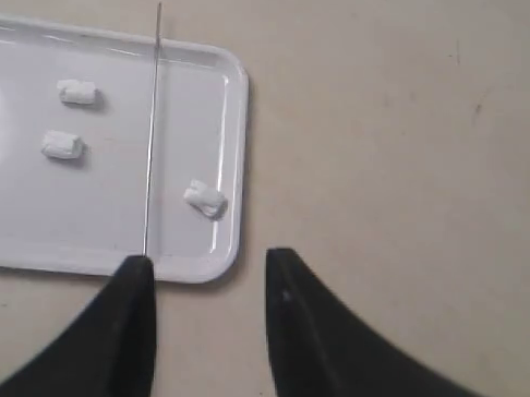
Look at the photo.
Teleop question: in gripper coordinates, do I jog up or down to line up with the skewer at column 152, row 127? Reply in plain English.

In the gripper's frame, pointing straight at the skewer at column 152, row 127 requires the gripper to move down.

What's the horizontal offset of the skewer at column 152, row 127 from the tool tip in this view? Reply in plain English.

Relative to the jaws, the side-to-side position of the skewer at column 152, row 127 is 0.041 m left.

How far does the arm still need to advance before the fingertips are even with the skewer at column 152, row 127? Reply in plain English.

Ignoring sideways offset, the skewer at column 152, row 127 is ahead of the fingertips along the gripper's axis by 0.303 m.

